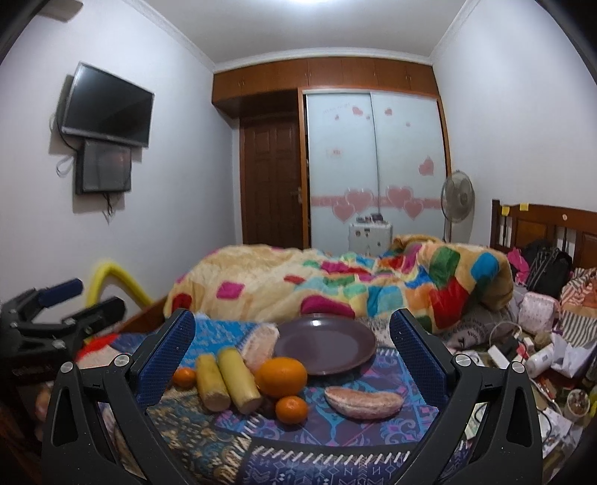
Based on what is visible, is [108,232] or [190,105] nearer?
[108,232]

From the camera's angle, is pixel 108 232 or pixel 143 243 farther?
pixel 143 243

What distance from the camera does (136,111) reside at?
106.1cm

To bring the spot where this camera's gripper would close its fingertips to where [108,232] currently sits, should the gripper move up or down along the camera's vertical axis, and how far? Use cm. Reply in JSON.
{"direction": "up", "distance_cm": 12.6}

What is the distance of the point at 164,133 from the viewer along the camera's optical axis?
1.509 m

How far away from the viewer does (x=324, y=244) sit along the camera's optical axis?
2.287 meters

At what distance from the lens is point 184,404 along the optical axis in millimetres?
228

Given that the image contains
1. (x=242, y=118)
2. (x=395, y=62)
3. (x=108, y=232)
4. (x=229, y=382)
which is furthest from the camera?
(x=242, y=118)

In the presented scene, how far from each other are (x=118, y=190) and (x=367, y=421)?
59.37 inches

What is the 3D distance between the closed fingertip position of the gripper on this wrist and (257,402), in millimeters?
183

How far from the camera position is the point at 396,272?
1024 mm

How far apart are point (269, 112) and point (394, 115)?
1.577m

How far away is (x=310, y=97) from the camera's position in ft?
6.712

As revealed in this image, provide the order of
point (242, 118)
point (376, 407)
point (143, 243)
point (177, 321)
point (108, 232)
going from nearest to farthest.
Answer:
point (177, 321)
point (376, 407)
point (108, 232)
point (143, 243)
point (242, 118)

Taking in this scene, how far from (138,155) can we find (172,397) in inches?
63.87

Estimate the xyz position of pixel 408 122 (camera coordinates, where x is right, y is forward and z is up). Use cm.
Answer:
(118.8, 188.3, 126.7)

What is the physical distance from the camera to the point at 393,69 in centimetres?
175.2

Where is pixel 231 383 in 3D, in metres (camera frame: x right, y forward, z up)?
(-0.076, 0.248, -0.172)

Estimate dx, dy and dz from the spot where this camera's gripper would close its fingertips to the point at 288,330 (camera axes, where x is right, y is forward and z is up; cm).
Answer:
(-0.8, 30.0, -12.5)

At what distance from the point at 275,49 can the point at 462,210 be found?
2450 mm

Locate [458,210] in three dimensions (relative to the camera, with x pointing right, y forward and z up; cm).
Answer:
(135.2, 149.4, 30.1)

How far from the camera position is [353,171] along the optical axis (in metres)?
2.117

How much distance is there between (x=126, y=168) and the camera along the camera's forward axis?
110.0 centimetres

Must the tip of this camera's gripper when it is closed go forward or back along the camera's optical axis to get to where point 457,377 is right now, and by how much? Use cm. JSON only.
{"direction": "back", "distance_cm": 7.2}

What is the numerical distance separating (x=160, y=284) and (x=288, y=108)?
2452 millimetres

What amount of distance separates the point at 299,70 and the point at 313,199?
146.2 cm

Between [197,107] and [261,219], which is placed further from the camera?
[261,219]
